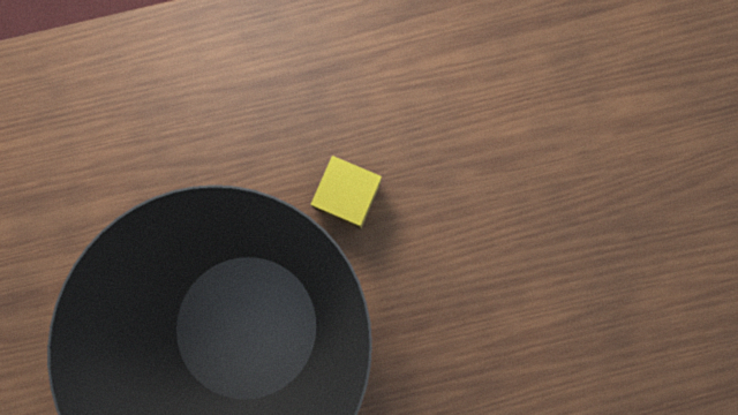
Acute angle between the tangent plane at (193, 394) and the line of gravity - 27°
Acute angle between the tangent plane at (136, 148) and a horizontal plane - 0°
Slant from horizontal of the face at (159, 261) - 66°
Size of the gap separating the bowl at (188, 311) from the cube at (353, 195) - 26 millimetres
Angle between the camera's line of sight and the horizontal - 84°
